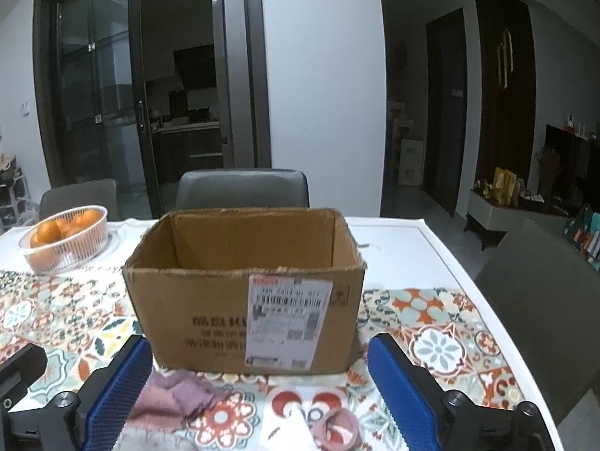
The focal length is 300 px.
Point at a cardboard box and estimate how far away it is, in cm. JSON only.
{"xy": [191, 287], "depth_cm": 26.6}
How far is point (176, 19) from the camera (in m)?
2.700
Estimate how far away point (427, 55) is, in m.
2.364
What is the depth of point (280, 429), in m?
0.265
